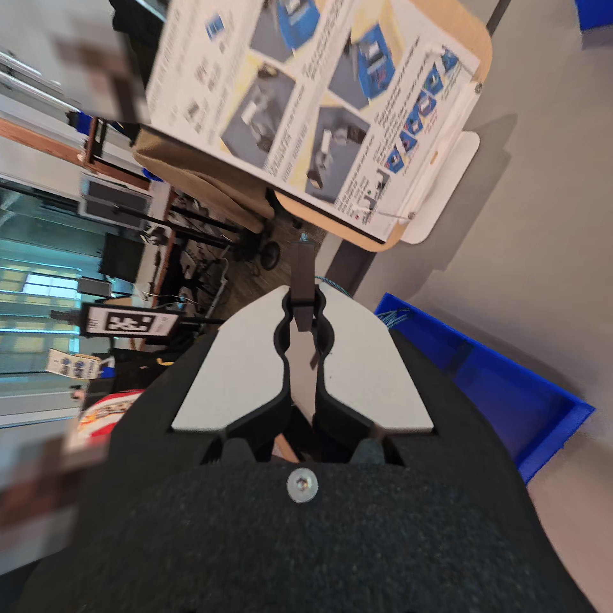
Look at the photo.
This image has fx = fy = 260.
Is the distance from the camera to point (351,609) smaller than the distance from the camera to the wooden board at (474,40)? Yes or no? Yes.
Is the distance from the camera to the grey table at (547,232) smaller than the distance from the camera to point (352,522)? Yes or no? No.
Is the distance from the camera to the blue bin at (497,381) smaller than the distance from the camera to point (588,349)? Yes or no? No.
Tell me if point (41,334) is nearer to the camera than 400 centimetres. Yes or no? No.
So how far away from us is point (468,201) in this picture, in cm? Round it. Point (468,201) sits about 48 centimetres away.
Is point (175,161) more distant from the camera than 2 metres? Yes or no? No.
